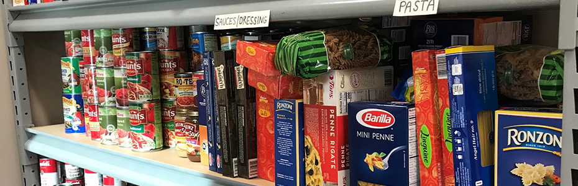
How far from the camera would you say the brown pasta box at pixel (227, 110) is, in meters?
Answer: 1.68 m
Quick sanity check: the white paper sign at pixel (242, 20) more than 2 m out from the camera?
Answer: No
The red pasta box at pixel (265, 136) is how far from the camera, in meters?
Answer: 1.65 m
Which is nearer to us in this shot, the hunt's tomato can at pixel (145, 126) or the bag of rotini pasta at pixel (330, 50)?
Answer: The bag of rotini pasta
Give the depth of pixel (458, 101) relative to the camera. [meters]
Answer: 1.29 m
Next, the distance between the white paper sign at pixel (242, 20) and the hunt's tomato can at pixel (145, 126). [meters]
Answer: 0.58 m
